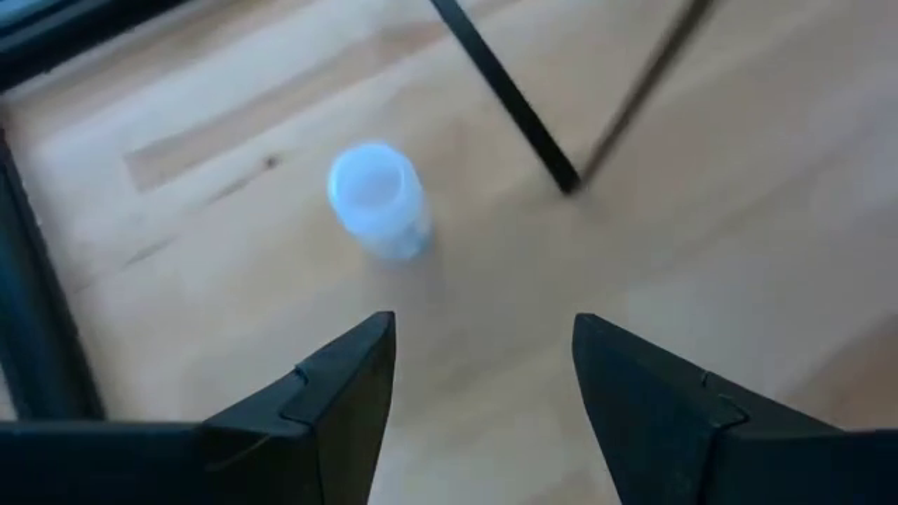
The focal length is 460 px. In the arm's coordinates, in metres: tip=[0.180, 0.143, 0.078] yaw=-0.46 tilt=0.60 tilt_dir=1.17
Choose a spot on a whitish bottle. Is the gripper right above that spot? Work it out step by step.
Whitish bottle: at (376, 201)
Spot straight below the gripper: (485, 351)
Offset right in the image: about -0.041 m
Offset up in the image: about 0.054 m
Image right, in the arm's axes = (cos(yaw), sin(yaw)) = (cos(-0.46), sin(-0.46)) = (0.896, -0.444)
Image up, in the arm's axes = (-sin(yaw), cos(yaw)) = (0.444, 0.896)
Move = offset right * image right + offset up * image up = -0.041 * (0.896, -0.444) + 0.054 * (0.444, 0.896) = (-0.013, 0.067) m
Target = tip + move = (0.180, 0.143) + (-0.013, 0.067) = (0.167, 0.210) m
Distance to move = sqrt((-0.013)^2 + 0.067^2) = 0.068 m
Lined up (within 0.02 m)? 0.068 >= 0.02, so no
